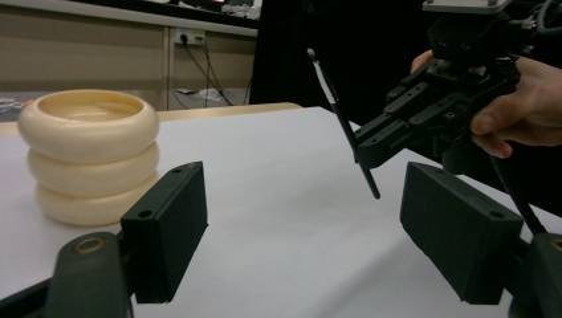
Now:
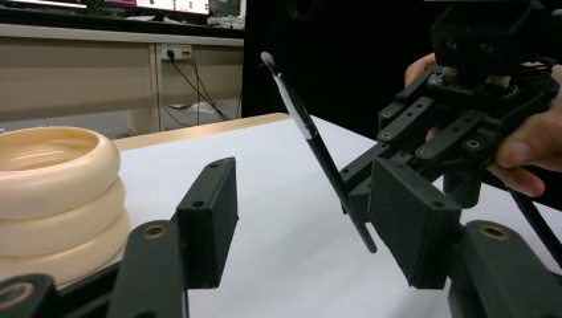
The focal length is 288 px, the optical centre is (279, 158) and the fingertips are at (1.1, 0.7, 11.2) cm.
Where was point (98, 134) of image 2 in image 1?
[142, 100]
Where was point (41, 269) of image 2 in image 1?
[89, 210]
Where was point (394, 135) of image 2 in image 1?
[395, 109]
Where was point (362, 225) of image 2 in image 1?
[368, 171]
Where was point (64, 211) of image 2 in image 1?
[113, 162]
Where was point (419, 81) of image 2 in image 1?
[421, 70]
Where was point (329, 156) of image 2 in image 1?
[346, 119]
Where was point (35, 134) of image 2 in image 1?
[85, 95]
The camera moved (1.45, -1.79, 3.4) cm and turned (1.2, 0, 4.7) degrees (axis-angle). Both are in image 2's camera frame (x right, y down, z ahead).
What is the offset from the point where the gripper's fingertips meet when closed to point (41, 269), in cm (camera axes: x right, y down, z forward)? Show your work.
Same point in image 1: (89, 210)
Lens distortion: small
With the camera's turn undone = (89, 210) rotated by (-1.2, 0, -4.7) degrees = (93, 232)
Parallax in x = 93 − 41 = 52 px
Pixels from centre = 93 − 279 = -186 px
Depth = (focal length × move right − pixels from centre × move ahead) ÷ parallax = (288 × 1.45 − (-186) × 3.4) ÷ 52 = (417.6 − (-632.4)) ÷ 52 = 1050 ÷ 52 = 20.2 cm
Right of the camera ≈ -16.9 cm
Down from the camera ≈ 7.9 cm
Offset = (right, down, depth) − fingertips = (-16.9, 7.9, 20.2) − (1.1, 0.7, 11.2) = (-18.0, 7.2, 9.0) cm
Between the fingers? no
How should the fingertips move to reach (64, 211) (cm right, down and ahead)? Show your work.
Same point in image 1: (113, 162)
Lens distortion: small
With the camera's turn undone = (113, 162) rotated by (-1.2, 0, -4.7) degrees = (114, 182)
Parallax in x = 114 − 64 = 50 px
Pixels from centre = 114 − 279 = -165 px
Depth = (focal length × move right − pixels from centre × move ahead) ÷ parallax = (288 × 1.45 − (-165) × 3.4) ÷ 50 = (417.6 − (-561)) ÷ 50 = 978.6 ÷ 50 = 19.6 cm
Right of the camera ≈ -14.8 cm
Down from the camera ≈ 3.6 cm
Offset = (right, down, depth) − fingertips = (-14.8, 3.6, 19.6) − (1.1, 0.7, 11.2) = (-15.9, 2.9, 8.4) cm
Between the fingers? no
